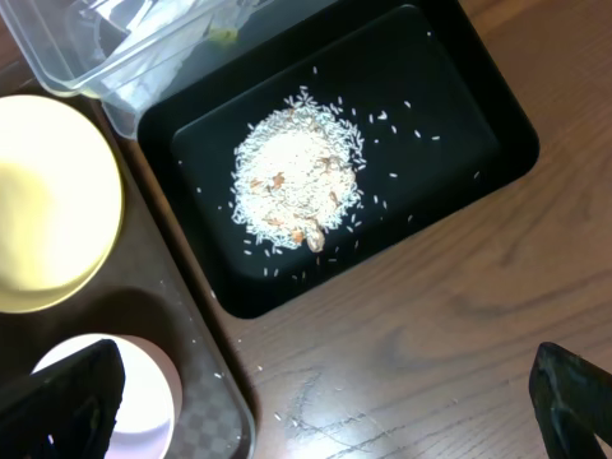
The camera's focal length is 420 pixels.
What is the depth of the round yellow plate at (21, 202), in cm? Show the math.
Physical size: about 18.6 cm
Edge pixels: (19, 96), (19, 311)
Size in the image = 311 - 96 = 215 px
Distance from the camera = focal length * physical size / size in the image = 420 * 18.6 / 215 = 36.3 cm
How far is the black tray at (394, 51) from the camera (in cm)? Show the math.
Physical size: about 27.7 cm
Edge pixels: (180, 222), (489, 57)
Size in the image = sqrt((489 - 180)^2 + (222 - 57)^2) = 350 px
Distance from the camera = focal length * physical size / size in the image = 420 * 27.7 / 350 = 33.2 cm
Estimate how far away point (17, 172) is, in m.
0.370
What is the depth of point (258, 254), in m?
0.353
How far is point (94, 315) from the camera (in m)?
0.361
